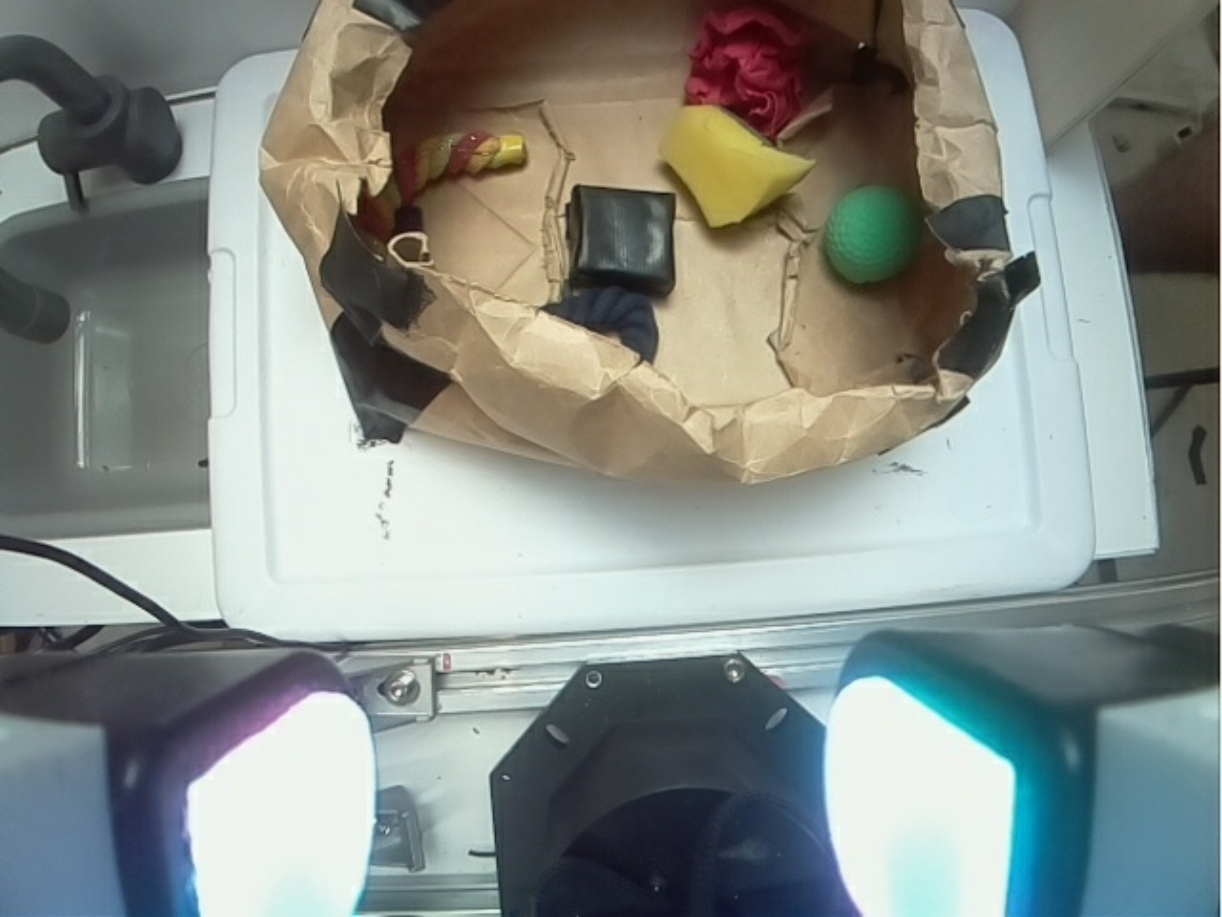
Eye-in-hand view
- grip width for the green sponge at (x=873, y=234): 39 mm
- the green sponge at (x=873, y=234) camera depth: 268 mm
